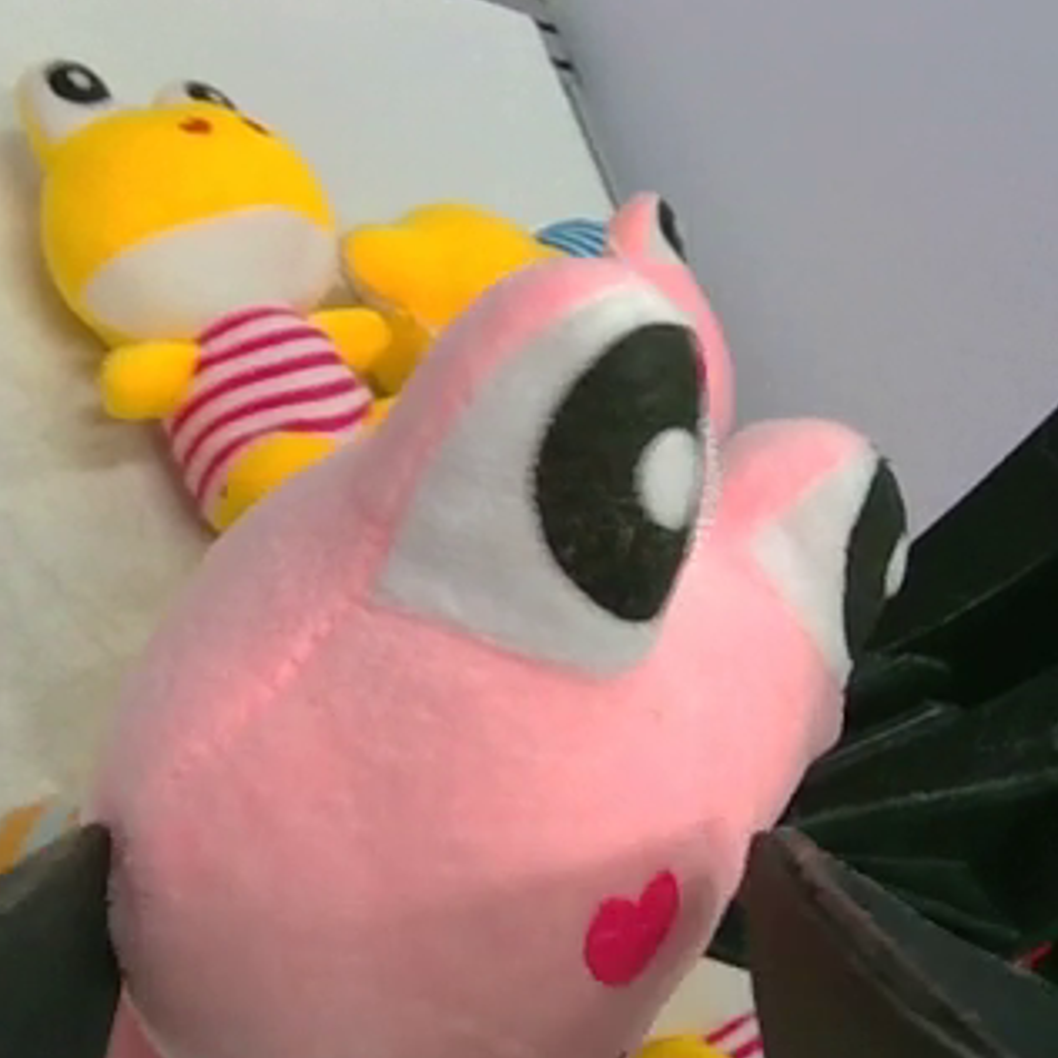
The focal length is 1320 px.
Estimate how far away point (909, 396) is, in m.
0.829
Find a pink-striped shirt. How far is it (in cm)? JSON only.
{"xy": [276, 376], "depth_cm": 48.9}
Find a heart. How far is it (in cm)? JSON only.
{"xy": [624, 935], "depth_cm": 14.2}
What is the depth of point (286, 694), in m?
0.132
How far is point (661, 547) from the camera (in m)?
0.130
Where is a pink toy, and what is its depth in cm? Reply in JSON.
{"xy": [470, 721], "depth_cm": 13.1}
